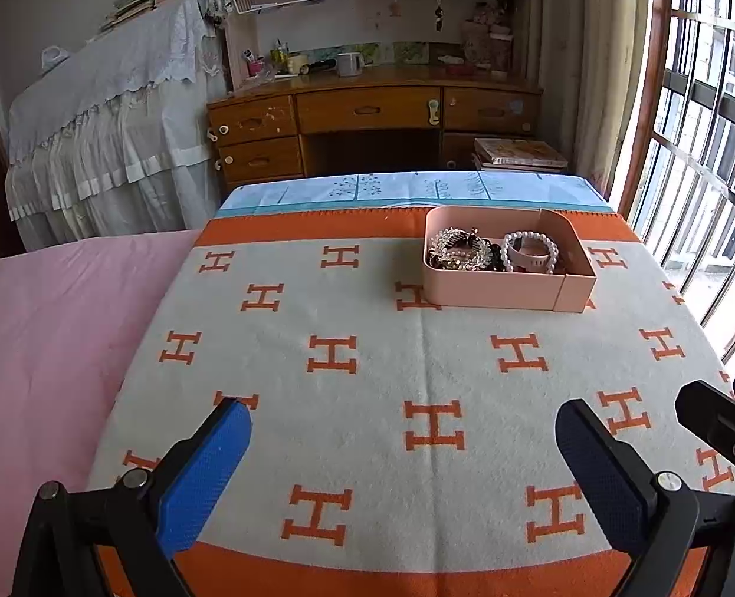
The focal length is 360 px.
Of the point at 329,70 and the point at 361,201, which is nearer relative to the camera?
the point at 361,201

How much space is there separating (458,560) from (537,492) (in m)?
0.077

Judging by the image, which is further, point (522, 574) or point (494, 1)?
point (494, 1)

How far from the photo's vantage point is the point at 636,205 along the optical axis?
0.856m

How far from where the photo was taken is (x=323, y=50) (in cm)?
137.7

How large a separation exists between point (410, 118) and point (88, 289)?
3.535ft

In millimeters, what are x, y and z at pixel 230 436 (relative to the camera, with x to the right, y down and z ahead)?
(-42, 41, 99)

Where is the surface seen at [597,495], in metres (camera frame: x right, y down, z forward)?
(0.059, 0.053, 0.071)

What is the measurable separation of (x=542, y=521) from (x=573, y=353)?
0.540 feet

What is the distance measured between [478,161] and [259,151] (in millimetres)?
778

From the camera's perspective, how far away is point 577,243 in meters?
0.350

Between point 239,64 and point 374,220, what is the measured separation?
129.3 centimetres

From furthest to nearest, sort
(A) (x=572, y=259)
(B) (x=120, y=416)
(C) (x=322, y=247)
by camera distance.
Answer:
(C) (x=322, y=247) → (A) (x=572, y=259) → (B) (x=120, y=416)

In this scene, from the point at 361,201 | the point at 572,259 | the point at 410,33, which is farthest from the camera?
the point at 410,33

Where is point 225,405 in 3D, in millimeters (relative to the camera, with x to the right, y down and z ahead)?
(-45, 33, 104)

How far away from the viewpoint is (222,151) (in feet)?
4.029

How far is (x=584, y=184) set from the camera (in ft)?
1.820

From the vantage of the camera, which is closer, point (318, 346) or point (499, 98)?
point (318, 346)

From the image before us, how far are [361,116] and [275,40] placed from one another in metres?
0.750

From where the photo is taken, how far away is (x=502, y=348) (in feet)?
1.041

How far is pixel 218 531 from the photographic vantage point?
0.216 meters

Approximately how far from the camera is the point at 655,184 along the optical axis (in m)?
0.744

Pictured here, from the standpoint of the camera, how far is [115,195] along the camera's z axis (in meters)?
1.234
